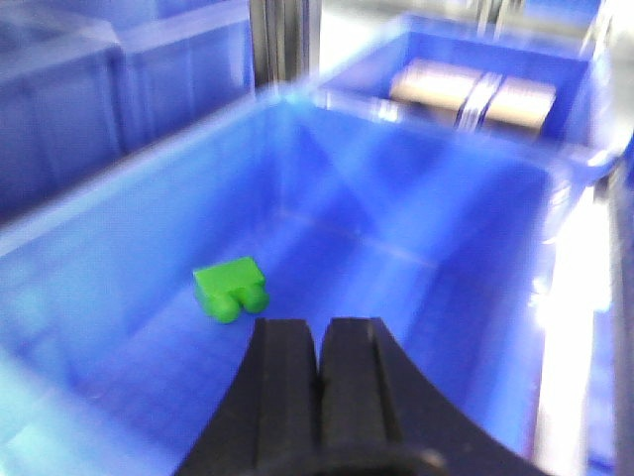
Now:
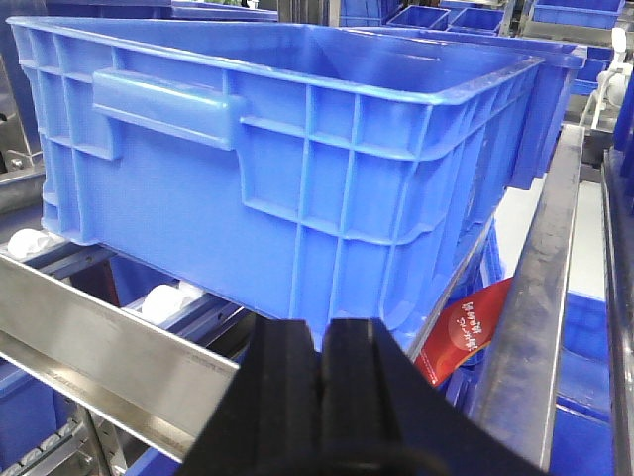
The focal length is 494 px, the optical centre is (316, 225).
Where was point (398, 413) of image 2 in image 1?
on the gripper
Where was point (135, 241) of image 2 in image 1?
out of view
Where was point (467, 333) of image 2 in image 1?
hidden
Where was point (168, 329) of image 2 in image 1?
out of view
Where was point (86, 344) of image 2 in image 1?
out of view
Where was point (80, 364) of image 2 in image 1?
out of view
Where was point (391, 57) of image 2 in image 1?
[383, 145]
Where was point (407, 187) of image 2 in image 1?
out of view
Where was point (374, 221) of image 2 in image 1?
out of view
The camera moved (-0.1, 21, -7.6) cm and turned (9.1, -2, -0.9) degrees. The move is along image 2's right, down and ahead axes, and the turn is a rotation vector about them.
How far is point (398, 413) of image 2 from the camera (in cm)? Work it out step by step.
In image 1: it moves with the camera, so can't triangulate
Depth ≈ 7.7 cm
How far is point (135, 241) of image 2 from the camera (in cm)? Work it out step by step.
In image 1: out of view, so can't triangulate
Depth ≈ 36.2 cm
